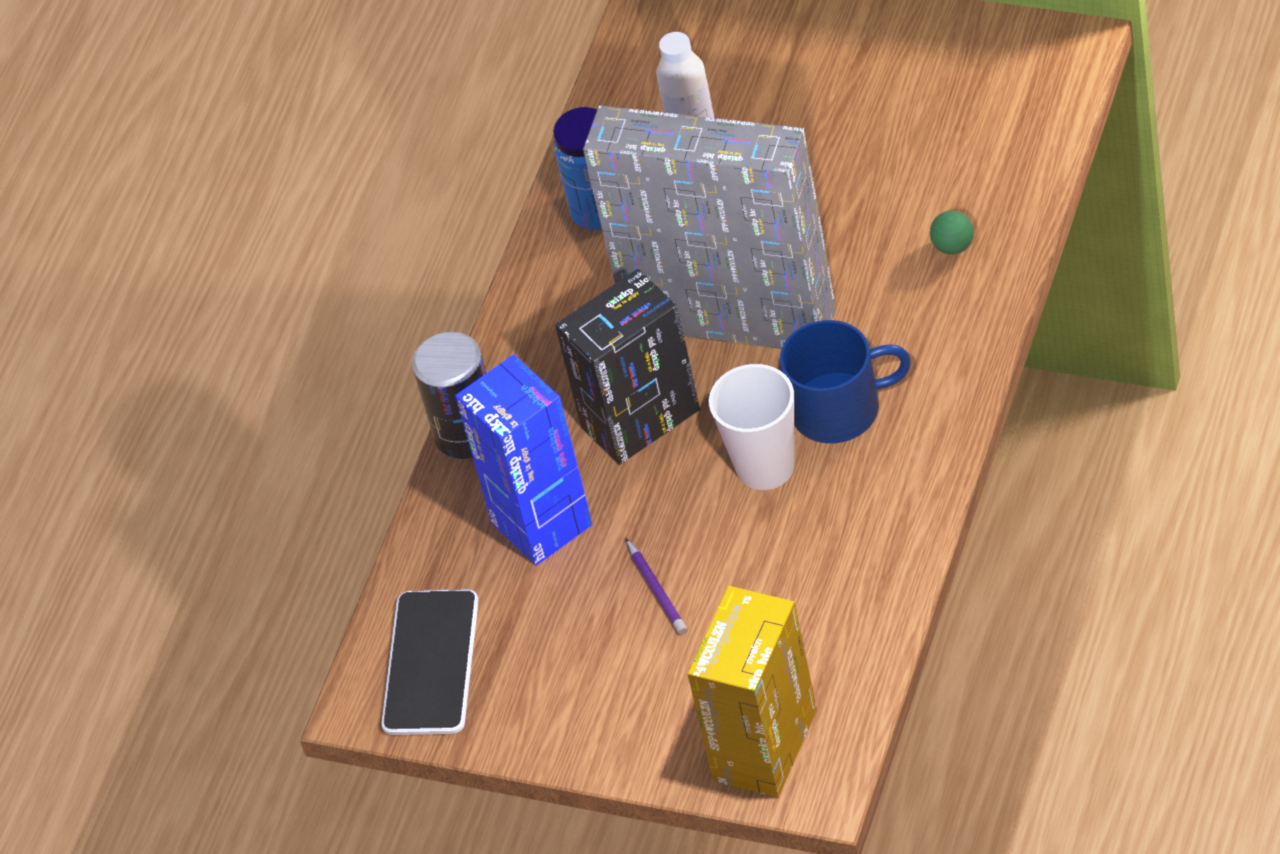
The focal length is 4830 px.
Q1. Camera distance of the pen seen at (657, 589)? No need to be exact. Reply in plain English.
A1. The depth is 450 cm.

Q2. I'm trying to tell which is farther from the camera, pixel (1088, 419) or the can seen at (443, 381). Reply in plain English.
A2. Pixel (1088, 419) is farther.

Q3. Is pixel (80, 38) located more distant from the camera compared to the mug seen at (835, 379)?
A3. Yep.

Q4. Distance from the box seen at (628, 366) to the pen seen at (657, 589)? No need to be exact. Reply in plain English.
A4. ~21 cm

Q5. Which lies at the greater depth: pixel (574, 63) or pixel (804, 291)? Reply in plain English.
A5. Pixel (574, 63), I'd say.

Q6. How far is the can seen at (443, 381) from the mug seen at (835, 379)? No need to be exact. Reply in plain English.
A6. They're about 38 cm apart.

